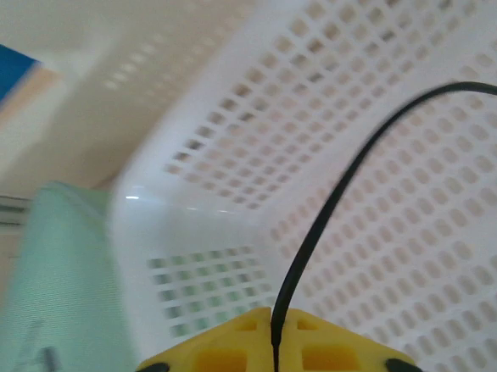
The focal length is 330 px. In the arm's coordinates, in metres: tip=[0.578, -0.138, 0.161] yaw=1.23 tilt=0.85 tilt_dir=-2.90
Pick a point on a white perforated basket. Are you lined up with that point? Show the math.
White perforated basket: pixel (425, 264)
Spot straight below the gripper: (389, 301)
Offset right in the picture ~ 0.021 m
Offset up in the picture ~ 0.020 m
Picture right, in the arm's axes = (cos(yaw), sin(yaw)) = (cos(1.23), sin(1.23)) = (0.334, 0.942)
Picture up, in the arm's axes = (-sin(yaw), cos(yaw)) = (-0.942, 0.334)
Move = offset right * picture right + offset up * picture up = 0.021 * (0.334, 0.942) + 0.020 * (-0.942, 0.334) = (-0.012, 0.026) m
Goal = tip + move = (0.578, -0.138) + (-0.012, 0.026) = (0.566, -0.112) m
Length of the move = sqrt((-0.012)**2 + 0.026**2) = 0.029 m
Lined up (within 0.02 m)? 0.029 >= 0.02, so no
